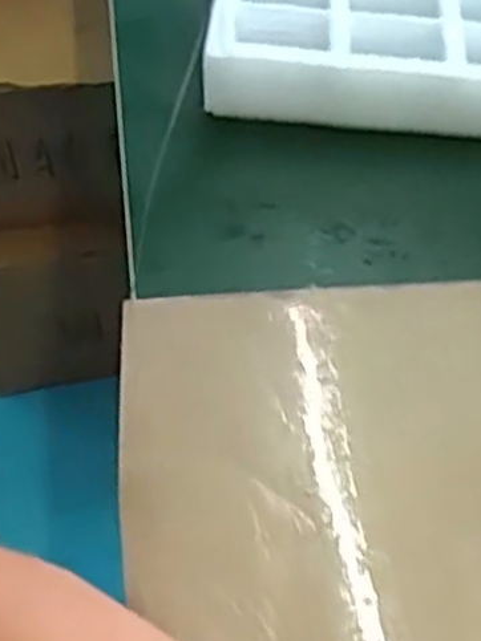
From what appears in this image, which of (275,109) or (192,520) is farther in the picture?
(275,109)

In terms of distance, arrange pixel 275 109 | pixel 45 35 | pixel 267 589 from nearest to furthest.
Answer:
1. pixel 267 589
2. pixel 275 109
3. pixel 45 35

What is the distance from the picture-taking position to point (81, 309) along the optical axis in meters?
1.195

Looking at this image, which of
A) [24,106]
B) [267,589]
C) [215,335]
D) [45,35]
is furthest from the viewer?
[24,106]

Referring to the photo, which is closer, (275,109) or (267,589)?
(267,589)

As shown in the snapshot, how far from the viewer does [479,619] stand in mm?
327

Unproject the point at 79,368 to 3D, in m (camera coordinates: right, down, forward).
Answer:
(-0.211, 0.064, 1.253)

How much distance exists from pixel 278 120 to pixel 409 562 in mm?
246

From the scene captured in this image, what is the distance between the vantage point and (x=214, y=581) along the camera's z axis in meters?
0.339

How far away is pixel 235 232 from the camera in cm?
44.4

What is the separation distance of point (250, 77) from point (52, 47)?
0.460 meters

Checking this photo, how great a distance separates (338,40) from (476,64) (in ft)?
0.233

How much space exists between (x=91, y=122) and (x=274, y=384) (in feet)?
2.253

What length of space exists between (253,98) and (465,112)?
0.357 ft

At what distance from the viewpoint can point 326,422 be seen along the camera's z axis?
375mm

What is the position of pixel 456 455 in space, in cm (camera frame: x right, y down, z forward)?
(8.7, 5.5, 36.6)

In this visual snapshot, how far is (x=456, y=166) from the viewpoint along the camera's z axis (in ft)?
1.522

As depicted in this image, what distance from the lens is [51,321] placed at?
1.208 m

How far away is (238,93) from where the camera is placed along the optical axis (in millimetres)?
467

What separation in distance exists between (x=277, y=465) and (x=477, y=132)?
22.3 centimetres

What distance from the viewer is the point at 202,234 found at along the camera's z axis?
1.448 feet

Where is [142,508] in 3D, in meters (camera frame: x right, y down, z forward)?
(-0.037, 0.073, 0.363)

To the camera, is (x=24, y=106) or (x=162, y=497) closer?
(x=162, y=497)
